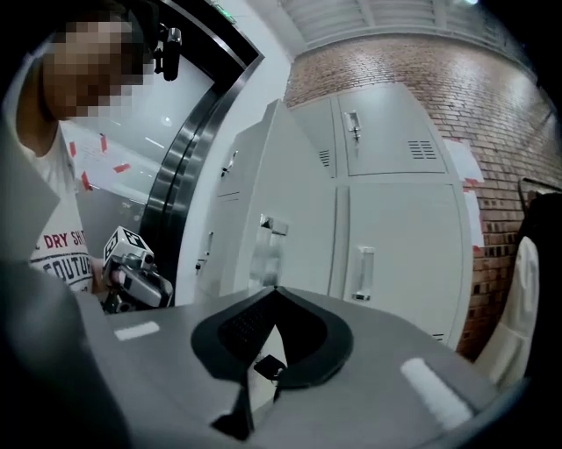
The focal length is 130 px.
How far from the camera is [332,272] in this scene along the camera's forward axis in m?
0.275

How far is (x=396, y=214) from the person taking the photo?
0.228 m

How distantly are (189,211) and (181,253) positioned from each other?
0.669 feet

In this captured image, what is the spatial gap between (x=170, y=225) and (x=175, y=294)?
1.039 feet

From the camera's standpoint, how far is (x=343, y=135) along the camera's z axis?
0.345 metres

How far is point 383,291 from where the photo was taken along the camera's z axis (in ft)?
0.675

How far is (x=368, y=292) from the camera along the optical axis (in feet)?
0.722

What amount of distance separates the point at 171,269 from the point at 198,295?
178 mm

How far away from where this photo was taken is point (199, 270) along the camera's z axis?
56.2 centimetres

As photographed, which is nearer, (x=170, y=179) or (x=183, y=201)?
(x=183, y=201)

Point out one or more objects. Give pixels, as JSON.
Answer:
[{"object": "handle", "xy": [268, 238]}]

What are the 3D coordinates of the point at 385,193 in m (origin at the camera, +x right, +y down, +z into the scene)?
(0.232, -0.066, 0.249)

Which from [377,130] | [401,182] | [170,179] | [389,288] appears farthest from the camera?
[170,179]

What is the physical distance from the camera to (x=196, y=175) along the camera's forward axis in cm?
57.2

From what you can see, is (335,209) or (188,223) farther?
(188,223)

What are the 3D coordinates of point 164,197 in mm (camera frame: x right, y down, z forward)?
(-651, -140, 595)

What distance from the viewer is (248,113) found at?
868mm

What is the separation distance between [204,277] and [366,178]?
70.8 cm
